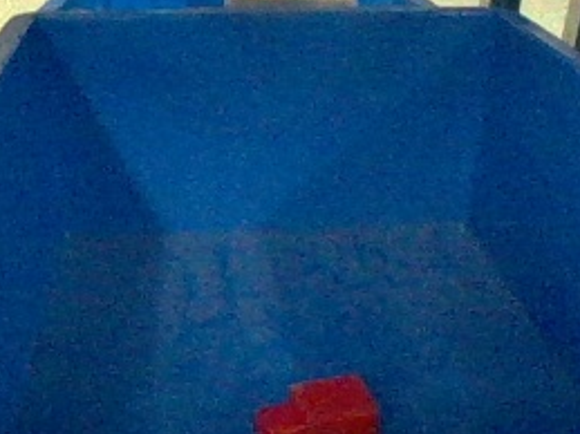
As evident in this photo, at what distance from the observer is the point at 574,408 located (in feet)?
1.683

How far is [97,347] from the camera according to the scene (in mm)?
546

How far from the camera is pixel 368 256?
0.657 meters

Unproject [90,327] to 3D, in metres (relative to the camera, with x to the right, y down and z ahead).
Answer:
(-0.126, 0.070, 0.564)

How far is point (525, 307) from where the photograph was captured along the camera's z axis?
0.599 metres

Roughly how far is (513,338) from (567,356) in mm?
42

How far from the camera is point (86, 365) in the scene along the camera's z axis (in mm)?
531

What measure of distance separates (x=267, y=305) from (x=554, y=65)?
0.784 ft

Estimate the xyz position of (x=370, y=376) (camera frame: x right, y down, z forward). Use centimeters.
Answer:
(4.7, 9.4, 53.3)

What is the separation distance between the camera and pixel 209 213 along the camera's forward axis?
674 millimetres

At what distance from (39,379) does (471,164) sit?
13.94 inches

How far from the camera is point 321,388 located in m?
0.457

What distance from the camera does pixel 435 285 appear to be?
0.630m

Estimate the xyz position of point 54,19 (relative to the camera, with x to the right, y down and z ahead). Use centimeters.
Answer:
(-16.1, -13.5, 59.6)

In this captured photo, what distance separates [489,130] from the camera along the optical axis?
25.87 inches
